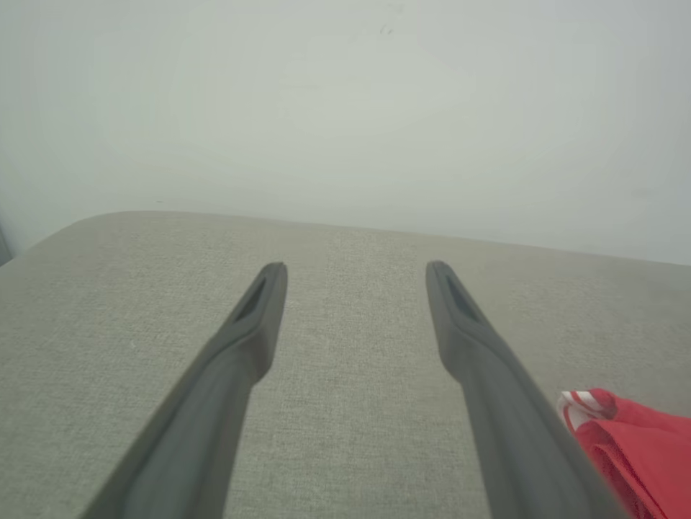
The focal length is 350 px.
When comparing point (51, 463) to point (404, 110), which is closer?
point (51, 463)

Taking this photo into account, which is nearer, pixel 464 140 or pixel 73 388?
pixel 73 388

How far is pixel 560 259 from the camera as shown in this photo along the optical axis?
45.2 cm

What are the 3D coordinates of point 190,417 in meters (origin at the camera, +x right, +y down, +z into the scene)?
(-0.027, 0.027, 0.063)

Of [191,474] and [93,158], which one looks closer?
[191,474]

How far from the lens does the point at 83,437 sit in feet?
0.70

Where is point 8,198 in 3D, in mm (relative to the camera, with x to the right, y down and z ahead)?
(-654, -118, 695)

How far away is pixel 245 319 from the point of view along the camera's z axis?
0.08 m

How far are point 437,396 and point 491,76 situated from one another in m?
0.50

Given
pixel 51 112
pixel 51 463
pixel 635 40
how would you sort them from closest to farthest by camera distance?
pixel 51 463, pixel 635 40, pixel 51 112

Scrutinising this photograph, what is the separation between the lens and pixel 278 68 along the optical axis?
21.39 inches

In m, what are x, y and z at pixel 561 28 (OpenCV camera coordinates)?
(0.326, -0.350, 0.489)

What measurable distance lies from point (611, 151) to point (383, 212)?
1.369ft

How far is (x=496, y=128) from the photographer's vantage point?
0.57m

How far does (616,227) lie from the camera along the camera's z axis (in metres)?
0.65

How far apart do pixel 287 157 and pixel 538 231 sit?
0.49 meters

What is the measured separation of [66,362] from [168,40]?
0.50 m

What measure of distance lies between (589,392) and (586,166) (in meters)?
0.51

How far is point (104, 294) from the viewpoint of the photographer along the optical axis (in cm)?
32.4

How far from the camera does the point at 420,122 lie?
570 millimetres

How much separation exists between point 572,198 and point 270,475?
67.1 cm

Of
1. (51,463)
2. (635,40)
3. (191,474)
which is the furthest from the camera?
(635,40)

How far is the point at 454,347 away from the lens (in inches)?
3.18
